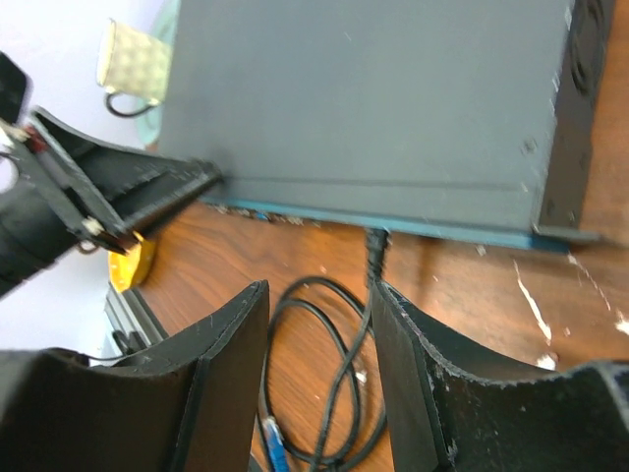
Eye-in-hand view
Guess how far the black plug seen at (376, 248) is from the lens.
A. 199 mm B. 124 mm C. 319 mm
A
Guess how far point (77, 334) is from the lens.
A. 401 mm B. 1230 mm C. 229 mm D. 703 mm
D
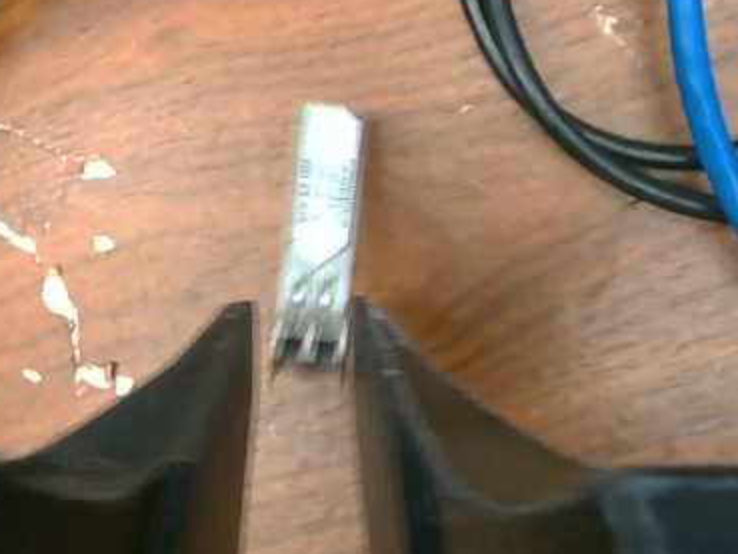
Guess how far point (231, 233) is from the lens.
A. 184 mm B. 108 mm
A
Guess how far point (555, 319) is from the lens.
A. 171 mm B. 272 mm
A
